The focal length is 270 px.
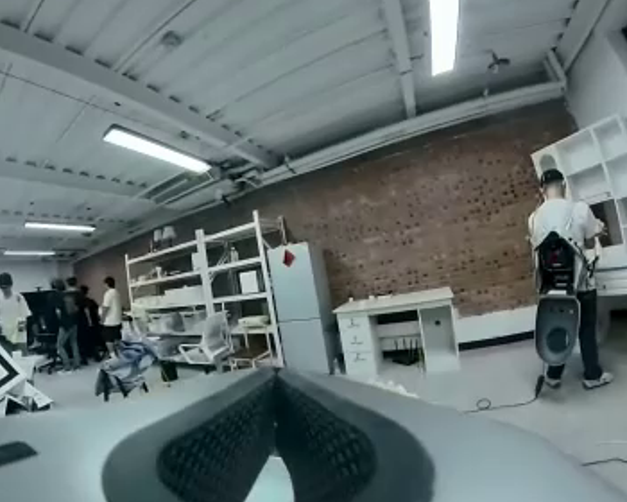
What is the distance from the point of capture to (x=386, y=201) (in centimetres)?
330.3

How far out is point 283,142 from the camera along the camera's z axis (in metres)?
3.43

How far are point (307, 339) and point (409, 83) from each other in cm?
287.8

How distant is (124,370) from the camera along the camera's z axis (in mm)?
1910

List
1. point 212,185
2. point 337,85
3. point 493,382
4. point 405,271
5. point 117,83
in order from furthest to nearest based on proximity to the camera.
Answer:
point 212,185 > point 405,271 > point 337,85 > point 493,382 > point 117,83

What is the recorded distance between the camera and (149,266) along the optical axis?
4.62 metres

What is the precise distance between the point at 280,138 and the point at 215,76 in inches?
56.32

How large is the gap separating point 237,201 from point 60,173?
8.579ft

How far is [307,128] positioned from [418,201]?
1.63m

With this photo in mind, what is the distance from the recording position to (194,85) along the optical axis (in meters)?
1.99

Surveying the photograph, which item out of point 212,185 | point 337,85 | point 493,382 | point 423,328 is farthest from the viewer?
point 212,185

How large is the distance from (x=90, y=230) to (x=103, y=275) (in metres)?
1.51

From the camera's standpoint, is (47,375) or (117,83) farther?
(47,375)

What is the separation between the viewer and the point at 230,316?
3.79 metres

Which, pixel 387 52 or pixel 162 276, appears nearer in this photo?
pixel 387 52

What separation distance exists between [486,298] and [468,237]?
2.384 feet

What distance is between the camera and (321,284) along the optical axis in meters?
3.19

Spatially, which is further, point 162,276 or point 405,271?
point 162,276

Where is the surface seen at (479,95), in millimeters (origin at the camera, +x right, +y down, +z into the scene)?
(2184, -1950, 2958)

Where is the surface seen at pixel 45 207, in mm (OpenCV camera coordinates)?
(-4488, -708, 3247)

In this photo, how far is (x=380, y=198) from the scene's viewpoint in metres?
3.33

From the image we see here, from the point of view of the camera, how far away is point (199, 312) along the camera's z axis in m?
3.62

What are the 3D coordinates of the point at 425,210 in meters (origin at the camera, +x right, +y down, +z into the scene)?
(1.342, -0.471, 3.135)
